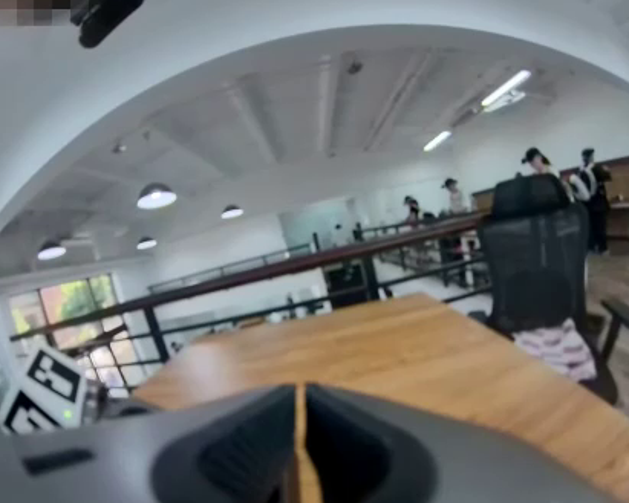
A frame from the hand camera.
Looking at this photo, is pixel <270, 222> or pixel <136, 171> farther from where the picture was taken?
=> Pixel <270, 222>
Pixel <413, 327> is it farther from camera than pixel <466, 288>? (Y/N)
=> N
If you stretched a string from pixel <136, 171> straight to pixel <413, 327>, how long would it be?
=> 5.91 m
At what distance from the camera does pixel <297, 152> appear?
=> 6.20 m
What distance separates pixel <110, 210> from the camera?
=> 5.04 m
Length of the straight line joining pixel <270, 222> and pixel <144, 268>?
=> 4.22 m
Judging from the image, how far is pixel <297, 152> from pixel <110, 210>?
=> 5.48 m
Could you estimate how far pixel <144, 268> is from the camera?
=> 6.08 m
